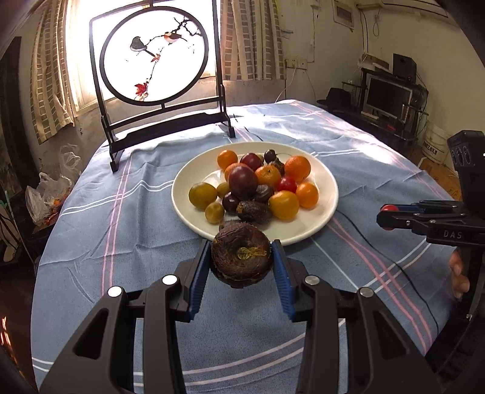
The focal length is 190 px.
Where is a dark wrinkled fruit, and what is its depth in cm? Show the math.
Location: (241, 249)
Endpoints: (211, 255), (270, 255)
Size in the image = 270 − 211 = 59 px
Physical size ≈ 3.5 cm
Distance from the camera = focal length × physical size ÷ size in the image = 190 × 3.5 ÷ 59 = 11.3 cm
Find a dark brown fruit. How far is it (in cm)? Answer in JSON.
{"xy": [265, 192], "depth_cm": 25.3}
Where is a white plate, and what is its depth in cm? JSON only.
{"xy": [202, 168], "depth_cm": 33.5}
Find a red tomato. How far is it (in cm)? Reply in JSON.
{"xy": [287, 184], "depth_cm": 26.8}
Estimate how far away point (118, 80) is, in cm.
32.6
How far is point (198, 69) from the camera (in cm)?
42.0
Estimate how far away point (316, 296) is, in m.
0.065
